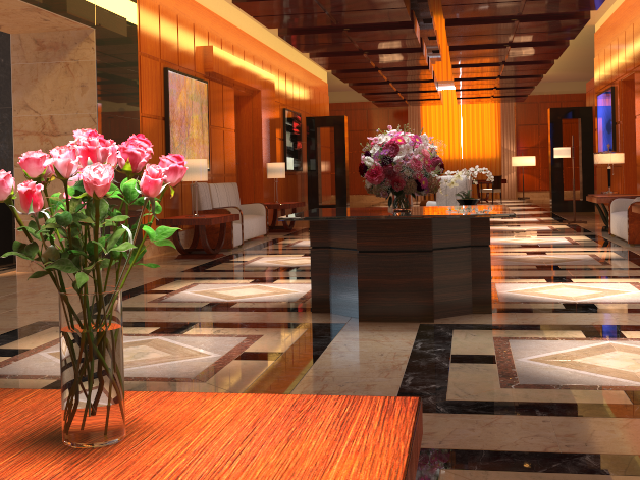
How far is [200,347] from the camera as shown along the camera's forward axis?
18.2 feet

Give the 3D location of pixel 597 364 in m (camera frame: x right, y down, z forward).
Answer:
(1.46, 0.65, 4.84)

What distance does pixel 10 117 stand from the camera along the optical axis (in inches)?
446

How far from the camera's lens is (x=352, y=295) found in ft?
21.5

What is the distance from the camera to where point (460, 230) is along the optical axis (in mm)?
6497

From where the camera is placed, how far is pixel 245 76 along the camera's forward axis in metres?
16.4

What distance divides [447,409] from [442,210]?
2.92m

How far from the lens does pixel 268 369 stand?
16.0ft

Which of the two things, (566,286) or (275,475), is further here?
(566,286)

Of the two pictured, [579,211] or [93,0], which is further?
[579,211]

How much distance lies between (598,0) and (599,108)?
23.2ft

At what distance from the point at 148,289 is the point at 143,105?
3.95 metres

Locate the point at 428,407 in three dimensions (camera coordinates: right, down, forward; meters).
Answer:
(0.48, 0.73, 4.04)

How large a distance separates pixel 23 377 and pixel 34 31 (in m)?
6.26

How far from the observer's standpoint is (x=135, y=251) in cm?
177

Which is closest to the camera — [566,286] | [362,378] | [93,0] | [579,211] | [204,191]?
[362,378]

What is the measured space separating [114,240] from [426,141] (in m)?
5.33

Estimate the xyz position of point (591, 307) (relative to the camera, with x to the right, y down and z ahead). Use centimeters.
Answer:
(201, 49, 680)

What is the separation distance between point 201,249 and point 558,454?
8.66 meters

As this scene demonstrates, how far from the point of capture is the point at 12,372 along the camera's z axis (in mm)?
4917

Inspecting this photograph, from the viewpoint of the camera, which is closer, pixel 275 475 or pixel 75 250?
pixel 275 475

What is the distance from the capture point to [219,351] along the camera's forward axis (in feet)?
17.7

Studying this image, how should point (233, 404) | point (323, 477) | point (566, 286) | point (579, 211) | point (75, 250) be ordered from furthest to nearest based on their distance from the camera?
point (579, 211) → point (566, 286) → point (233, 404) → point (75, 250) → point (323, 477)
